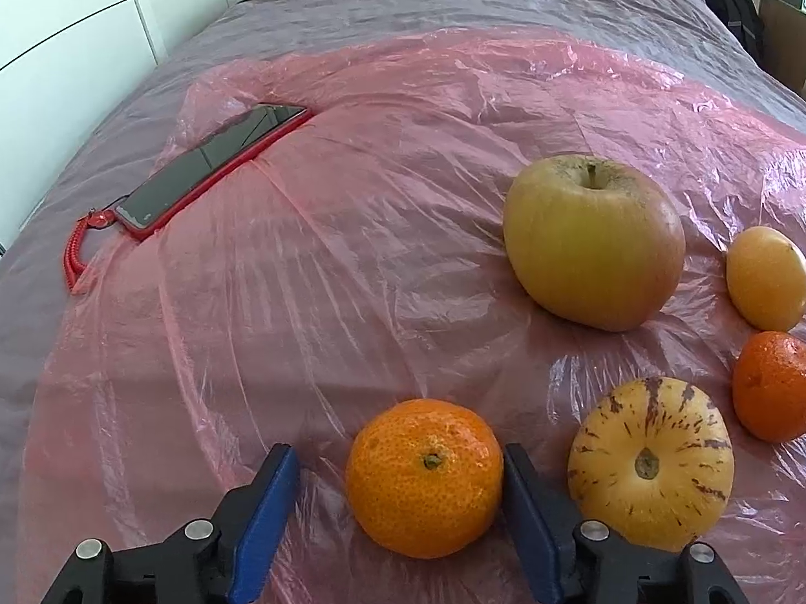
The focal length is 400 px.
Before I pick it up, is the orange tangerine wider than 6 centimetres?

No

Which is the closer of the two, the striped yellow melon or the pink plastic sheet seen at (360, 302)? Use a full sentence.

Depth-wise, of the striped yellow melon and the pink plastic sheet, the nearer is the striped yellow melon.

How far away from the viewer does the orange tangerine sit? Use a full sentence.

The estimated depth of the orange tangerine from the camera is 9.1 centimetres.

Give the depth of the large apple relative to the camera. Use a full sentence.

The large apple appears at a camera distance of 11.2 centimetres.

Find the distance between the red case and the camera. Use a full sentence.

As far as I can tell, the red case is 23.0 centimetres from the camera.

